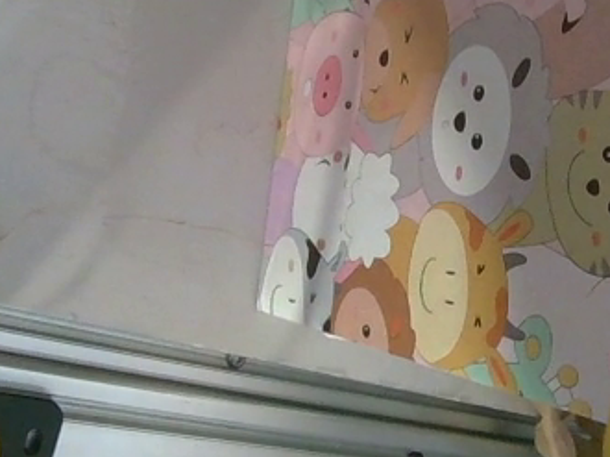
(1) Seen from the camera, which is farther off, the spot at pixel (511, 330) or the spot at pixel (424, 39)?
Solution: spot at pixel (424, 39)
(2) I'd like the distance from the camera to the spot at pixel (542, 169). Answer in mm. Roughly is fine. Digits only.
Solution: 219
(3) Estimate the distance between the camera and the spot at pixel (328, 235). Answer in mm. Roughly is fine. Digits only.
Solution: 320
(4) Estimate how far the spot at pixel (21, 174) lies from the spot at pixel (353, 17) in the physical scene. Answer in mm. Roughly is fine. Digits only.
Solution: 158
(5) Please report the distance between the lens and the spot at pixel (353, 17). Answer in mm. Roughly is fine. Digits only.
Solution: 314
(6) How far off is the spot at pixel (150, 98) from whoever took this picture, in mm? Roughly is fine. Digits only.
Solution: 327
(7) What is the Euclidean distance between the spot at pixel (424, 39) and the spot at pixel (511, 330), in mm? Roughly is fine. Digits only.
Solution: 110
